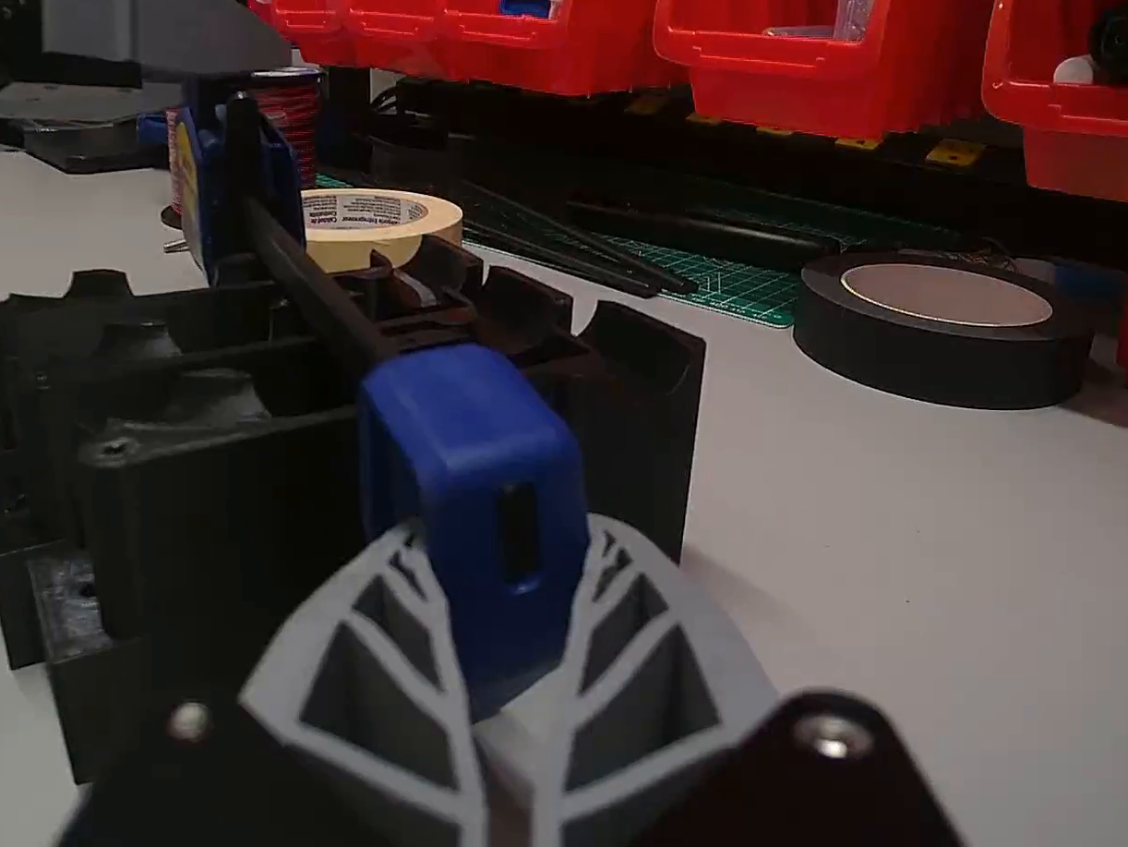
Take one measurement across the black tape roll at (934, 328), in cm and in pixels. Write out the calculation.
True size: about 10.3 cm
Edges: (797, 302), (1086, 356)
Size in the image = sqrt((1086 - 797)^2 + (356 - 302)^2) = 294 px
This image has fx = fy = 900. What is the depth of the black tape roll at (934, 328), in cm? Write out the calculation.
Depth = focal length * true size / size in the image = 900 * 10.3 / 294 = 31.5 cm
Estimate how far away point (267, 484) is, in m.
0.14
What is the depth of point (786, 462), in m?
0.26
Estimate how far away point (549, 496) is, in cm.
11.2
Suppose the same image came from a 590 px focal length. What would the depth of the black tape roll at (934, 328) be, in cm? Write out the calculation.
Depth = focal length * true size / size in the image = 590 * 10.3 / 294 = 20.7 cm
